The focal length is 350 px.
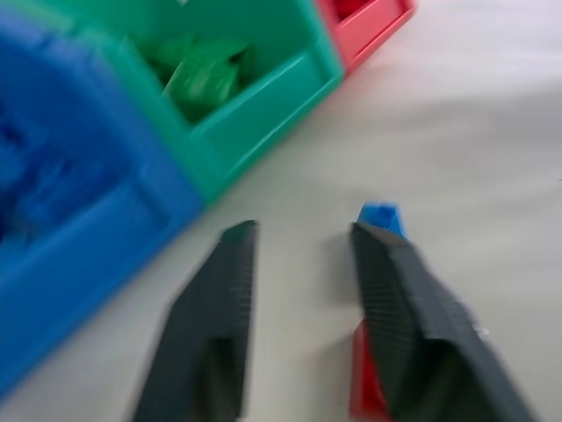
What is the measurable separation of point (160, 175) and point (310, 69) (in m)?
0.106

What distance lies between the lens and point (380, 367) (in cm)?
7.3

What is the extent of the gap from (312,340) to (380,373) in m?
0.068

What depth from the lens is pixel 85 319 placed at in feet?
0.373

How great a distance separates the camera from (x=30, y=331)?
10.4 centimetres

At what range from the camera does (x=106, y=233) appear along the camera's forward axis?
11.8 cm

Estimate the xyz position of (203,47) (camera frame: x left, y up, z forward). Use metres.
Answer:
(0.047, 0.099, 0.208)

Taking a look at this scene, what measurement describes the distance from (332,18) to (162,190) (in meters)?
0.145

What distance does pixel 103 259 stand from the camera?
11.6cm

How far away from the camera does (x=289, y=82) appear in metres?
0.177

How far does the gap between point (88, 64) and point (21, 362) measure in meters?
0.096

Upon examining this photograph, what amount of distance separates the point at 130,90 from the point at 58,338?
8.7cm

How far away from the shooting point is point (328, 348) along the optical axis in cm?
13.7

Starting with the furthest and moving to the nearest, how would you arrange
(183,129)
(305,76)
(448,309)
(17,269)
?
(305,76), (183,129), (17,269), (448,309)

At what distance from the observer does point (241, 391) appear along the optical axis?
0.068 metres

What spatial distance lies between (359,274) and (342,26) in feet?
0.561

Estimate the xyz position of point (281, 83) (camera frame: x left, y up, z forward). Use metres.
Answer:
(0.000, 0.064, 0.173)

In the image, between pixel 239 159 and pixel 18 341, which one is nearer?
pixel 18 341

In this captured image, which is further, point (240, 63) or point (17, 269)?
point (240, 63)

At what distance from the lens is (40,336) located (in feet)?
0.346

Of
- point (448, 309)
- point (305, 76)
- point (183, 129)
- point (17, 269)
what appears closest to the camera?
point (448, 309)

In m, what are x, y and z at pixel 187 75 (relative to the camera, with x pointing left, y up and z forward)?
(0.052, 0.076, 0.193)
